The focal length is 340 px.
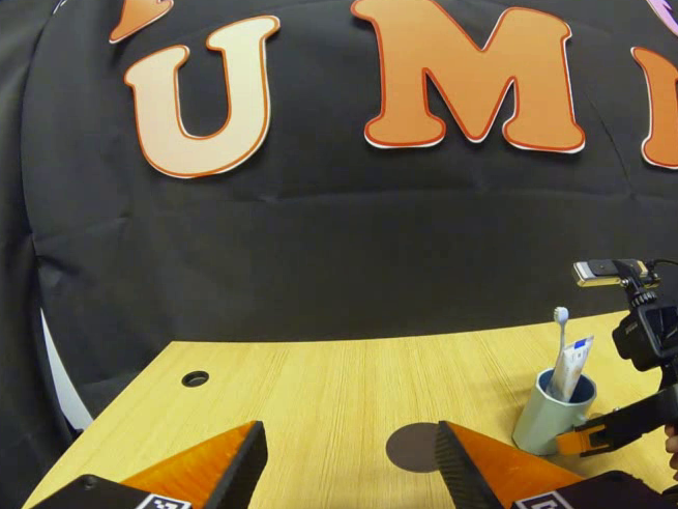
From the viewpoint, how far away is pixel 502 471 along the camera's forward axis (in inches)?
3.18

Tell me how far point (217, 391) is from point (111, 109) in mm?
629

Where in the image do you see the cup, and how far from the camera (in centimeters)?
(539,425), 27.2 centimeters

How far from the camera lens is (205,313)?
24.13 inches

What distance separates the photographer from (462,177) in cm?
50.6

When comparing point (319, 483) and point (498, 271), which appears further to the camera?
point (498, 271)

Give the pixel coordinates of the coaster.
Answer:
(411, 448)

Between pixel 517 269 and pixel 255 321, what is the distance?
520mm

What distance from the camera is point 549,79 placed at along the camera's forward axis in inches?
15.95

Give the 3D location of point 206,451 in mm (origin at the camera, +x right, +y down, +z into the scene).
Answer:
(-52, 84, 98)

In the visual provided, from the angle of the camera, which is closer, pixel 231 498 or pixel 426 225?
pixel 231 498

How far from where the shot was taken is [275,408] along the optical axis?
453mm

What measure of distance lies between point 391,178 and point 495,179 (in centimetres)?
17.9

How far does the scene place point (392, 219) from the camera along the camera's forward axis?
1.771 ft

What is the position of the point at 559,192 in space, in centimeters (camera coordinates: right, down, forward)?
(40.1, -13.9, 50.2)

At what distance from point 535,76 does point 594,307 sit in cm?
57.9

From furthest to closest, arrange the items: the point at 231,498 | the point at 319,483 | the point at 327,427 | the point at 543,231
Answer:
the point at 543,231 > the point at 327,427 > the point at 319,483 > the point at 231,498

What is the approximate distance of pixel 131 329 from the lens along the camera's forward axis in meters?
0.624

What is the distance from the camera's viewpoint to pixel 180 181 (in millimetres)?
518
